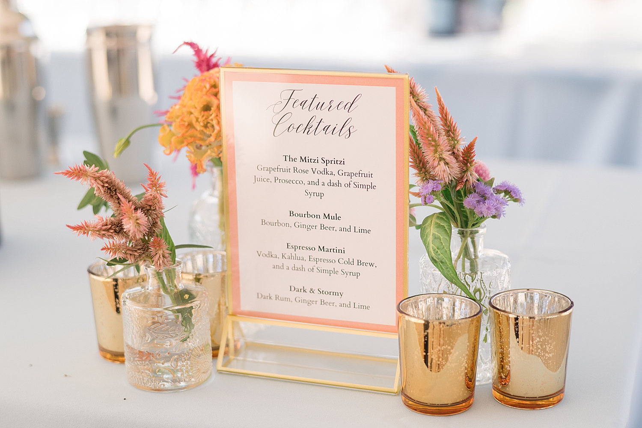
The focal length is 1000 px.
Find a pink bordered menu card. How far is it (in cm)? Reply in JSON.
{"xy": [316, 196], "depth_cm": 67.1}
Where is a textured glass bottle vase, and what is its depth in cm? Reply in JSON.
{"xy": [477, 279], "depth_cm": 65.0}
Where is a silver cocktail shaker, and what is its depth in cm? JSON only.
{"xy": [123, 94], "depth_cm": 117.6}
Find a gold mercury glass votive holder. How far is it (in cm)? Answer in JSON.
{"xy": [438, 352], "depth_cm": 59.7}
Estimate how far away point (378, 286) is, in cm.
66.8
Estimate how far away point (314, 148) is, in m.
0.665
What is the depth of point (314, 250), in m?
0.679
